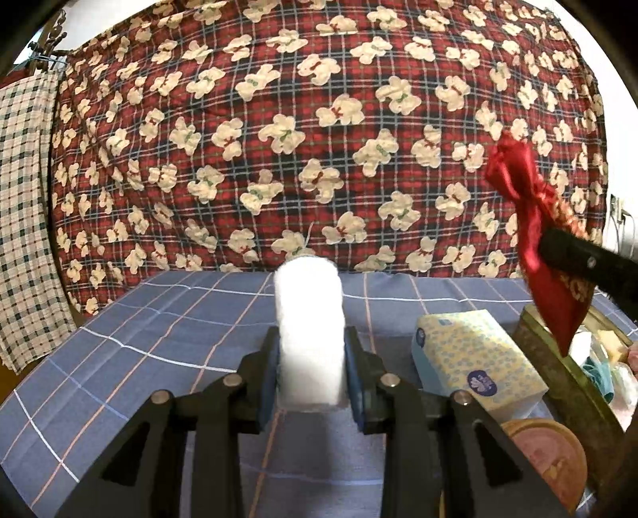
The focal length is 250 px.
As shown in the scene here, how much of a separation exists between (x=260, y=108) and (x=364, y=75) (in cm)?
18.3

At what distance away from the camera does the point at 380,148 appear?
0.349 meters

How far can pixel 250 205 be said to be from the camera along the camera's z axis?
0.404m

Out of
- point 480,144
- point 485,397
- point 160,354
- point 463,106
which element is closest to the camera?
point 485,397

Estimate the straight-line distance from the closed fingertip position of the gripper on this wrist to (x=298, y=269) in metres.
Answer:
0.037

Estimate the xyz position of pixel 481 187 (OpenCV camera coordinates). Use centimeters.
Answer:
(32.2, -16.3, 36.2)

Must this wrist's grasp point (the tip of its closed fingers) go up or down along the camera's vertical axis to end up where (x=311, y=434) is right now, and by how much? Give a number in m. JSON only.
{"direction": "down", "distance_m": 0.092}

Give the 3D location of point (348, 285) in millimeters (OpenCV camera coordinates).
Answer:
(61, 23, 411)

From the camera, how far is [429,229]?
407 millimetres

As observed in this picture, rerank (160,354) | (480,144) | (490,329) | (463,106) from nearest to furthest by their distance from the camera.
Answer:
(490,329) → (160,354) → (463,106) → (480,144)

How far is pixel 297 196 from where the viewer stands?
15.63 inches

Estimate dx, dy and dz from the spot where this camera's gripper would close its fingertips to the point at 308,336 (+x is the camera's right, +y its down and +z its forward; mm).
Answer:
(-1, -7, -26)

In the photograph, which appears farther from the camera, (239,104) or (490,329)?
(239,104)

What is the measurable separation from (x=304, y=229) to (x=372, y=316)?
19.4 cm

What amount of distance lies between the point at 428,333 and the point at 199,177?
434 millimetres

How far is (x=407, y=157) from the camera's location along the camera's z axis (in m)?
0.353

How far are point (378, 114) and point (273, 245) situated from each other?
29.7cm

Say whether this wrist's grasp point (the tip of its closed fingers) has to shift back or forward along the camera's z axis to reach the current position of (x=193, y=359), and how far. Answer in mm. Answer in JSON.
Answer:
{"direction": "forward", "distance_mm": 105}

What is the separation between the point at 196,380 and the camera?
206mm

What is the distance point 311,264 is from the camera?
0.423 feet

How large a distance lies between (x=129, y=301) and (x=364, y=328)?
404 mm

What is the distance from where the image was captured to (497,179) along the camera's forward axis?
0.089m

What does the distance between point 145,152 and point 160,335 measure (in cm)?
37.3

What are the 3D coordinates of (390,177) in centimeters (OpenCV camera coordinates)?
(13.1, -16.0, 37.1)

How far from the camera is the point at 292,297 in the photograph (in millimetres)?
118

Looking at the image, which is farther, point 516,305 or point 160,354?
point 516,305

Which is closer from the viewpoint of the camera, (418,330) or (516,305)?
(418,330)
